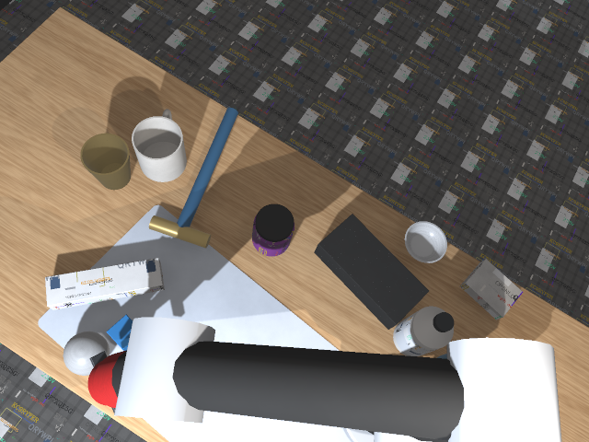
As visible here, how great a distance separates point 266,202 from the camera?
1.061 m

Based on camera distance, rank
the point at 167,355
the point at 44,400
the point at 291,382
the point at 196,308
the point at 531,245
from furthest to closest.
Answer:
the point at 531,245 > the point at 44,400 > the point at 196,308 > the point at 167,355 > the point at 291,382

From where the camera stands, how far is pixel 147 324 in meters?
0.632

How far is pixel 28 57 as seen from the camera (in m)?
1.116

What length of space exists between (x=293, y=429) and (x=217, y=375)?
0.384m

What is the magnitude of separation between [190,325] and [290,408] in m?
0.157

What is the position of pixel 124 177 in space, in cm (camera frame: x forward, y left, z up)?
(100.0, 31.1, 8.0)

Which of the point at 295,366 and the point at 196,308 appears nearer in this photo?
the point at 295,366

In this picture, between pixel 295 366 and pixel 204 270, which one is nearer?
pixel 295 366

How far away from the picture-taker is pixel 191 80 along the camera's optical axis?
6.703ft

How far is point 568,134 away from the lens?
2.148 m

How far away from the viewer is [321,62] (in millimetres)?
2139

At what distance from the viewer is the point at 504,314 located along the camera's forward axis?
100.2cm

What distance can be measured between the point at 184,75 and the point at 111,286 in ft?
4.254

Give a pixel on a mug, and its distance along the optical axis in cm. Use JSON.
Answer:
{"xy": [159, 145], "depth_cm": 107.5}

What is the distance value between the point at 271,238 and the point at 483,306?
0.433 meters

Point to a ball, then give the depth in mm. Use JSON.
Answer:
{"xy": [83, 351], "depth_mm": 860}

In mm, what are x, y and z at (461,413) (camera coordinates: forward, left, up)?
(498, -155, -179)

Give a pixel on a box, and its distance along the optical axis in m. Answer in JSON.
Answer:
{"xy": [491, 289], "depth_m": 1.016}

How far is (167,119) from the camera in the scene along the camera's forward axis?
99.6 centimetres
